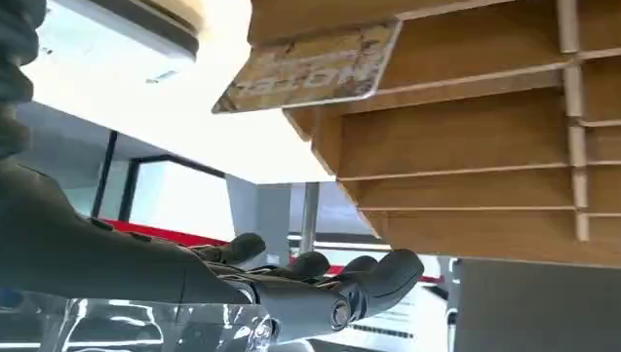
closer to camera (the spot at x=481, y=288 vs the spot at x=256, y=24):
the spot at x=256, y=24
the spot at x=546, y=254 camera depth:
7.8 inches
the spot at x=601, y=196 ↔ the spot at x=519, y=322 distance:
5.7 inches
distance camera to the spot at x=514, y=246:
8.1 inches
